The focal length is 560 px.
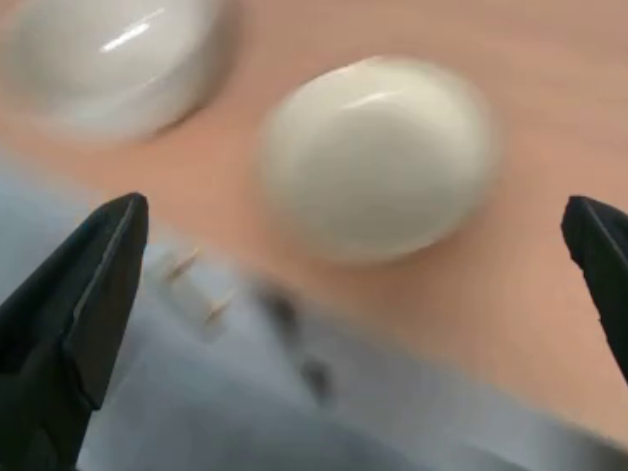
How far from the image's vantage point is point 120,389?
1104 mm

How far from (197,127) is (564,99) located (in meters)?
0.25

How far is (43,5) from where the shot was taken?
1.291ft

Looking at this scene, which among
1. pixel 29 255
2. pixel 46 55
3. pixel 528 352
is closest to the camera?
pixel 528 352

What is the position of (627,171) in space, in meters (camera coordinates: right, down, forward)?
(0.184, -0.038, 0.325)

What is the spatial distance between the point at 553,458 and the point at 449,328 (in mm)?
382

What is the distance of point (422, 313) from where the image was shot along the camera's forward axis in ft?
1.00

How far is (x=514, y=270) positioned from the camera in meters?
0.31

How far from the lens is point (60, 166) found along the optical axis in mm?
411

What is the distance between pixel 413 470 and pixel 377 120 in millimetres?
752

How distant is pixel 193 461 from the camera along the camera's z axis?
101.6 centimetres

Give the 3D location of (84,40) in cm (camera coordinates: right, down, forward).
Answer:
(-17.2, -14.6, 41.4)

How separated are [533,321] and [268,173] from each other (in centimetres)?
17.3

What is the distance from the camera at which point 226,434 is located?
1.03 metres

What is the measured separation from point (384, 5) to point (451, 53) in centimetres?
7.7

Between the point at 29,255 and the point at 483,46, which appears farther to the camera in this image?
the point at 29,255

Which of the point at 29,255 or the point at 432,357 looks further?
the point at 29,255

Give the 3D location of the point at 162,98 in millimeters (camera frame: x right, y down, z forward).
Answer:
(-94, -86, 348)

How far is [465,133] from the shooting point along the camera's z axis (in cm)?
34.4

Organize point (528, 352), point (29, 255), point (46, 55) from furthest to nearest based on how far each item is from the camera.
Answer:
1. point (29, 255)
2. point (46, 55)
3. point (528, 352)

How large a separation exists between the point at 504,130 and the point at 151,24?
0.889ft

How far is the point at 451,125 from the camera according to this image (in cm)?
35.2
